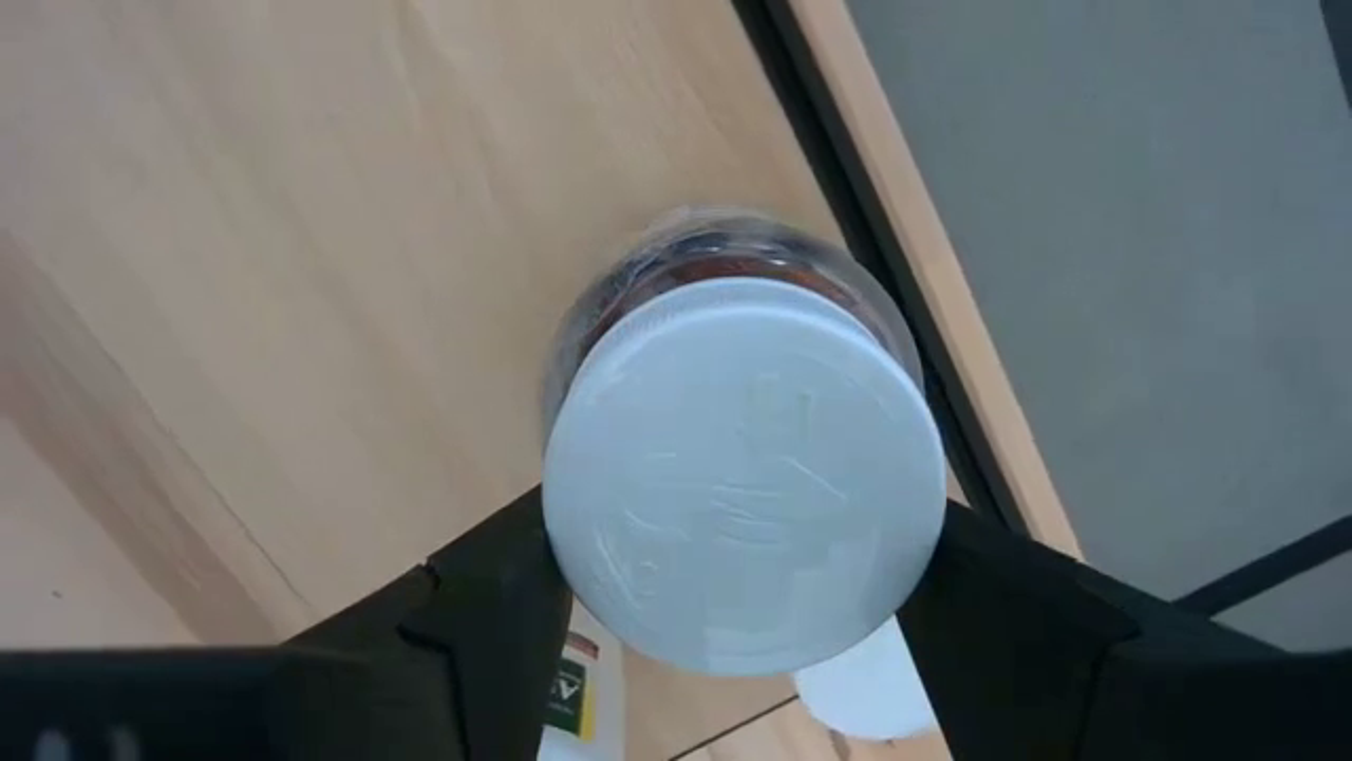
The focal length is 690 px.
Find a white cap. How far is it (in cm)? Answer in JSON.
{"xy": [744, 453], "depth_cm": 8.2}
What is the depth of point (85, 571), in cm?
25.4
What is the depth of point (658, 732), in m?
0.23
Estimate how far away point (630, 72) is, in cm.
18.1
